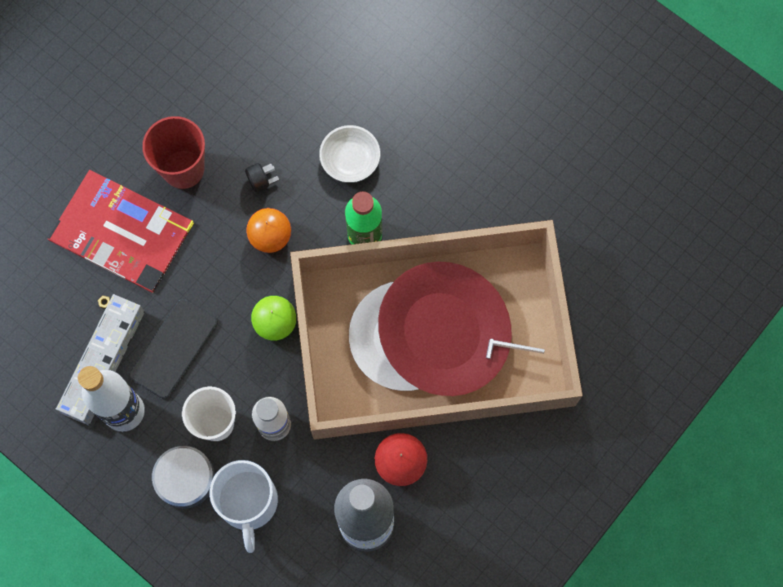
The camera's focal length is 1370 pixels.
measured depth of pixel (24, 197): 2.07 metres
depth at the plate at (444, 328): 1.98 metres
true distance the bowl at (349, 153) to pixel (232, 57): 0.24 metres
the mug at (244, 497) depth: 1.94 metres
